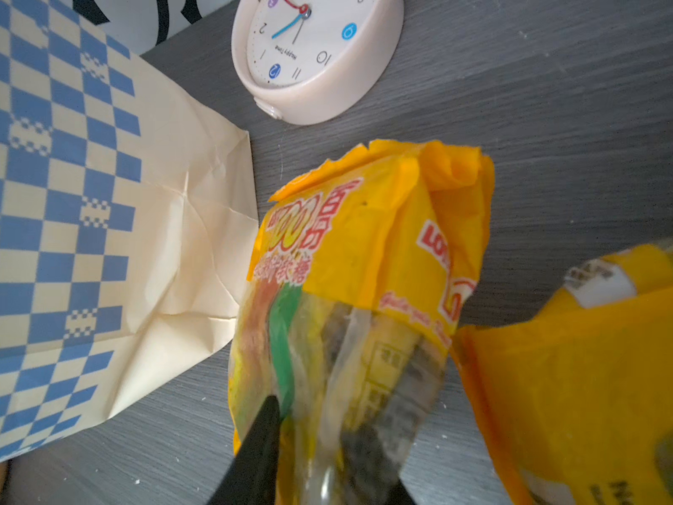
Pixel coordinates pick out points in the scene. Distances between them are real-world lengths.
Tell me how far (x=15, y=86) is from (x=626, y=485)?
224 mm

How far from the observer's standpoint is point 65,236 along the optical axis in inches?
4.23

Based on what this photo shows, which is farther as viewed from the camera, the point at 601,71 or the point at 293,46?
the point at 293,46

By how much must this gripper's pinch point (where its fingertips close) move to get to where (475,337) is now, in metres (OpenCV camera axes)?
(0.058, -0.023, 0.011)

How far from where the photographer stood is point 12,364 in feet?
0.33

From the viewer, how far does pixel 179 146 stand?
156 mm

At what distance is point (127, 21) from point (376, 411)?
504 mm

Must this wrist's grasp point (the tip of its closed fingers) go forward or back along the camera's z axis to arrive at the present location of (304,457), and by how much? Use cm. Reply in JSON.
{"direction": "back", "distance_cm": 2.5}

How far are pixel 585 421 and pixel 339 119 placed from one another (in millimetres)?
196

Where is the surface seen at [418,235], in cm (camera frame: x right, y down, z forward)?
(2.0, -0.4, 7.3)

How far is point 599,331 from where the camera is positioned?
0.285ft

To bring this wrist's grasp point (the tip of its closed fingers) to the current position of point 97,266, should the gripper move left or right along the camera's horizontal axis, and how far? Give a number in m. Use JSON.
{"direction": "left", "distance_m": 0.100}

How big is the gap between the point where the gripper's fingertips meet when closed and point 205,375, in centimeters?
17.4

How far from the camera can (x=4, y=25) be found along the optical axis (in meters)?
0.09

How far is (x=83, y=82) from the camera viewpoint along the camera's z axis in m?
0.12

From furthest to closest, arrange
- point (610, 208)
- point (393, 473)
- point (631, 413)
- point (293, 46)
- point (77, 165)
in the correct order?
point (293, 46)
point (610, 208)
point (77, 165)
point (631, 413)
point (393, 473)

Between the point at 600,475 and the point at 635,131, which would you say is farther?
the point at 635,131

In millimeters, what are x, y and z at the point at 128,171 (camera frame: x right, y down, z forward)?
(-100, -36, 127)

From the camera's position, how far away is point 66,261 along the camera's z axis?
10.9 cm

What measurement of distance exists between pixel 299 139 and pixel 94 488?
0.39 m

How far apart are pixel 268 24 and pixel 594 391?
26.7 cm

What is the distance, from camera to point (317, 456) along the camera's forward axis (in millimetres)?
66

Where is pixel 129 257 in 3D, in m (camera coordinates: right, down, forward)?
(-0.103, 0.002, 0.132)

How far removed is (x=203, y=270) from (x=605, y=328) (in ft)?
0.61

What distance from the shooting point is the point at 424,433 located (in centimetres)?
15.7

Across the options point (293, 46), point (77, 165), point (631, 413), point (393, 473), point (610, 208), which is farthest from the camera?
point (293, 46)

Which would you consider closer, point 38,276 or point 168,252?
point 38,276
